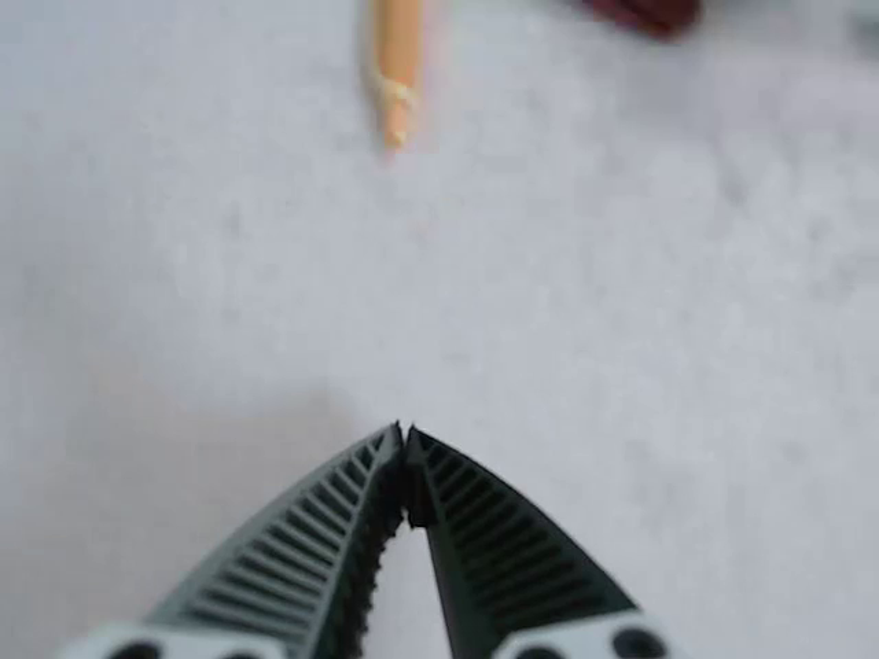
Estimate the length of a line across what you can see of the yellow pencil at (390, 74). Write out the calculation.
Real size ≈ 1.3 cm
Opposite edges: (375, 74), (418, 74)
Size in pixels = 418 - 375 = 43 px
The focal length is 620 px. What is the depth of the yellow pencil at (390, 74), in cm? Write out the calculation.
Distance = focal length × real size / size in pixels = 620 × 1.3 / 43 = 18.7 cm
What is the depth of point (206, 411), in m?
0.171
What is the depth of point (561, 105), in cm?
18.7
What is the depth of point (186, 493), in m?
0.163
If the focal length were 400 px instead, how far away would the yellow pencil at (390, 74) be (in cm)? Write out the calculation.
Distance = focal length × real size / size in pixels = 400 × 1.3 / 43 = 12.1 cm
